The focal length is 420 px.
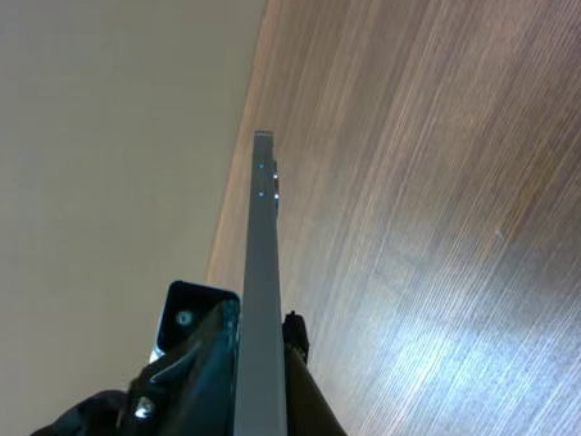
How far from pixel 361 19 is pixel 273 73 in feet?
0.474

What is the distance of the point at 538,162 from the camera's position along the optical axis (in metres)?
0.341

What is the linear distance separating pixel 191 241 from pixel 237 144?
0.173 m

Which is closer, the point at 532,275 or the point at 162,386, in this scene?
the point at 162,386

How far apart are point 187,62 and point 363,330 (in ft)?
1.279

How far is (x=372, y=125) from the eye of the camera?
17.67 inches

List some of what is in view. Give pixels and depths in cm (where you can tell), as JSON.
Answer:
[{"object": "phone", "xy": [263, 240]}, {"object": "bench", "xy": [470, 176], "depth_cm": 38.1}]

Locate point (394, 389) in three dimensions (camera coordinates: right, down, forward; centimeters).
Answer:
(11.2, 18.6, 46.2)

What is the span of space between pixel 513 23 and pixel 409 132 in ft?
0.398

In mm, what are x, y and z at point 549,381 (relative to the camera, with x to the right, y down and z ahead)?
(209, 132, 352)

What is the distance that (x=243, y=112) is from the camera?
60.7 cm

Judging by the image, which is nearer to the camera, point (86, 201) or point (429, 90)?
point (429, 90)

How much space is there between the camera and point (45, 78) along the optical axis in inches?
16.33

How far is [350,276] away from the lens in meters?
0.491

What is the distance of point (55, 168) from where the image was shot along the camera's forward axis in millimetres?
464

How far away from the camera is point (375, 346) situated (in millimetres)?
475

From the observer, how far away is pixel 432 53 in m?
0.394
